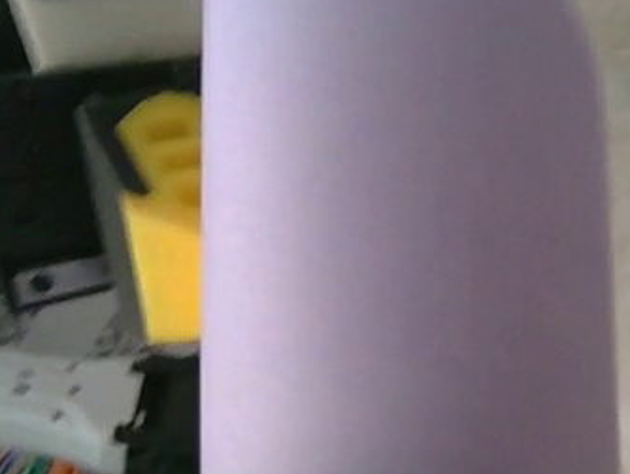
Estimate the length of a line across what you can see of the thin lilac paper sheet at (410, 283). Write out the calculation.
Real span ≈ 4.3 cm
Edge pixels: (206, 283), (610, 283)
Span in the image = 610 - 206 = 404 px
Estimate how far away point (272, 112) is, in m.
0.07
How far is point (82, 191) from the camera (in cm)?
19.3
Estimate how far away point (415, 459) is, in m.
0.07
